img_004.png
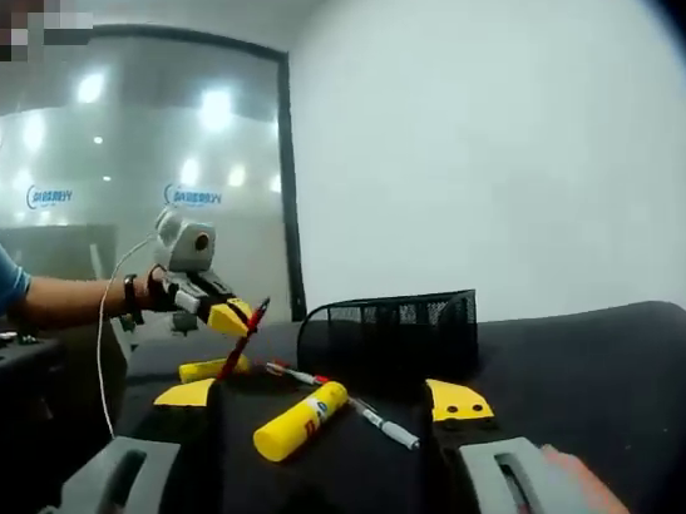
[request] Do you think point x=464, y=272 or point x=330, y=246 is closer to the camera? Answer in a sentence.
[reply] That would be point x=464, y=272.
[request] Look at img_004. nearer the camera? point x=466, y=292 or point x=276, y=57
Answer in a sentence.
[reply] Pretty sure it's point x=466, y=292.
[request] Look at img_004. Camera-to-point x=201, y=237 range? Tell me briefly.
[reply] Depth: 30.1cm.
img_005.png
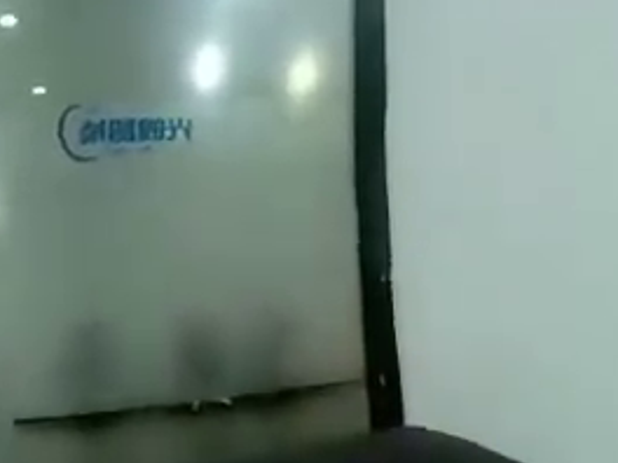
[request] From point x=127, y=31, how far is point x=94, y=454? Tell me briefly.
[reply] Just about 72.5cm.
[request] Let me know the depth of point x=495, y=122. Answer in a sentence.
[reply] It's roughly 58.7cm from the lens.
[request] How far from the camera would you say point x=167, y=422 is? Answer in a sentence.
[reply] The camera is 77.2cm from point x=167, y=422.
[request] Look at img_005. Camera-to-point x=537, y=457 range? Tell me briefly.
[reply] Looks like 50.3cm.
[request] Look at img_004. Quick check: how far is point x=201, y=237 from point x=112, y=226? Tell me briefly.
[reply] Best guess: 77.6cm.
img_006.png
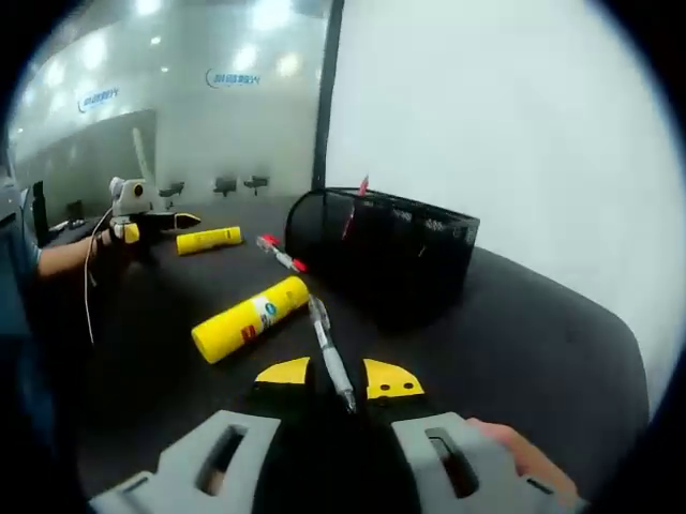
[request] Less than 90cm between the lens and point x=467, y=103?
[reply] yes
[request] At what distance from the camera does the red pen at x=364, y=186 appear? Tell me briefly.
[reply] About 35.2cm.
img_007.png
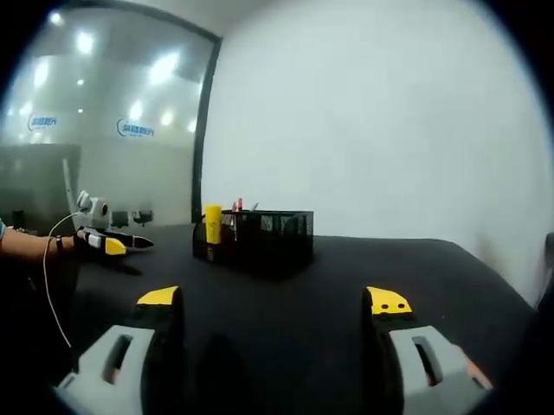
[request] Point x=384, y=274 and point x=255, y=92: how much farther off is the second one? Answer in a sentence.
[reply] Depth difference is 57.8cm.
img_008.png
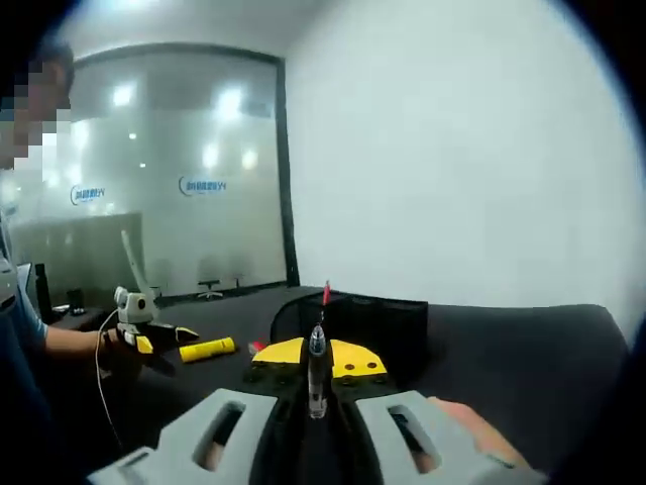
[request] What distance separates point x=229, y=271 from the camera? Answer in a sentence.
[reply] I'd estimate 95.4cm.
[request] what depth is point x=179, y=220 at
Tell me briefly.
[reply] Roughly 82.5cm.
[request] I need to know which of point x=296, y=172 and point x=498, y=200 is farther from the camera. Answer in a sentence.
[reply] Point x=296, y=172 is more distant.
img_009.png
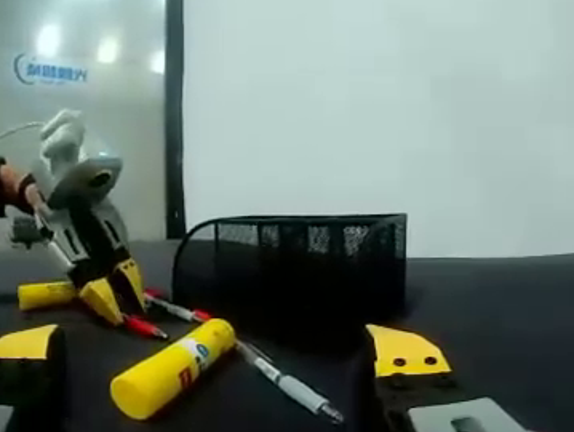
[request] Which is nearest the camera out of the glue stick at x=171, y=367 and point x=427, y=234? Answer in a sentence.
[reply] The nearer one is the glue stick at x=171, y=367.
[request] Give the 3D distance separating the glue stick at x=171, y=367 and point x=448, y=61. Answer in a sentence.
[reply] It's about 62.9cm.
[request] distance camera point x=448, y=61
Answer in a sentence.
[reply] The camera is 53.1cm from point x=448, y=61.
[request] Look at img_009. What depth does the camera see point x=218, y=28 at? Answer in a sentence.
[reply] It's 93.2cm away.
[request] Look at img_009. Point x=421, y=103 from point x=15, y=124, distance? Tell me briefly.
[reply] Close to 102.8cm.
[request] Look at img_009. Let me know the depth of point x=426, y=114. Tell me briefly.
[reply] About 57.9cm from the camera.
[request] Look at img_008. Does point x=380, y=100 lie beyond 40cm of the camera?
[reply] yes
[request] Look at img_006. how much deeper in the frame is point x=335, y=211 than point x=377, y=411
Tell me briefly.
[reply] Around 27.8cm, I think.
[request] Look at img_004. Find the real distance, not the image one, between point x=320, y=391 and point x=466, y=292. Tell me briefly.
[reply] About 20.5cm, straight-line.
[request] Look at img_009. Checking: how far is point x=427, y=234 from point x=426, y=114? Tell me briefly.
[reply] Close to 22.0cm.
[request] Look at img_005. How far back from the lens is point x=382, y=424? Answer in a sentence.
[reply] It's 84.4cm away.
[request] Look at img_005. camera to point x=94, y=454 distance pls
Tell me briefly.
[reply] About 73.6cm.
